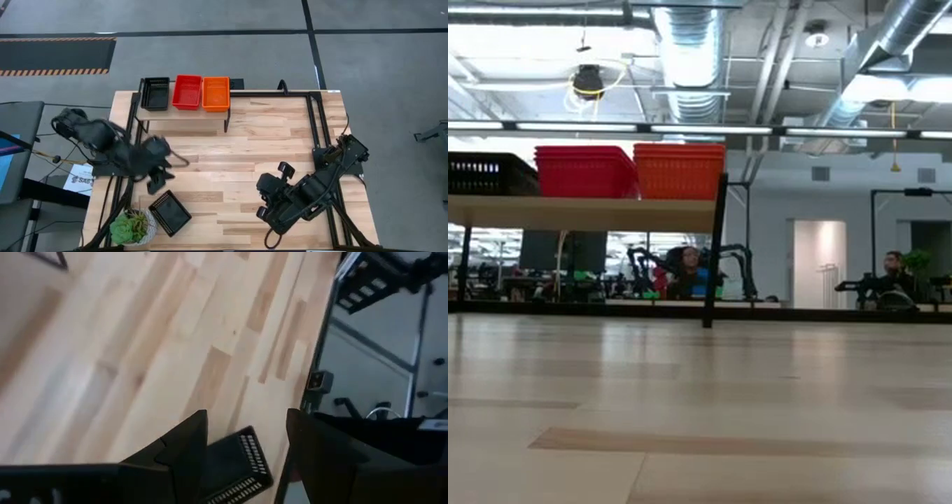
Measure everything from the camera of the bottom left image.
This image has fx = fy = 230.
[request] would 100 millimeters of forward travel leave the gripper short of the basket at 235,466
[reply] yes
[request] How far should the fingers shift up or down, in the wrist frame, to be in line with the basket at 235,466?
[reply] 246 millimeters down
